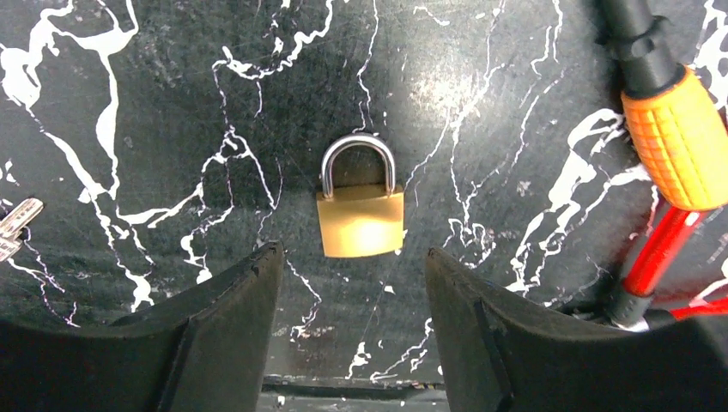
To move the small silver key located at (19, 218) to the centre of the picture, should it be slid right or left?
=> right
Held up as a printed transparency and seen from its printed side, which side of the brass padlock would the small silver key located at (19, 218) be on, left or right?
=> left
